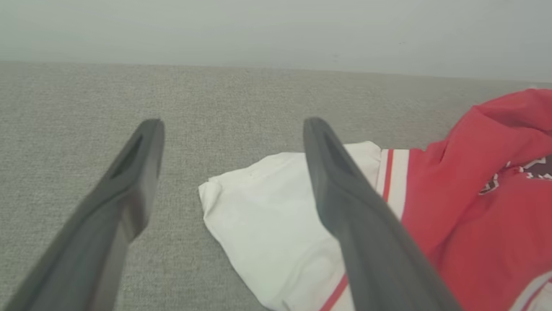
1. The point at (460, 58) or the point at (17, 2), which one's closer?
The point at (17, 2) is nearer the lens.
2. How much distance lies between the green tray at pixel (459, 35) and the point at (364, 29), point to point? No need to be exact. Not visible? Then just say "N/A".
N/A
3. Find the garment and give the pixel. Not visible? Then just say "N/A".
(508, 230)
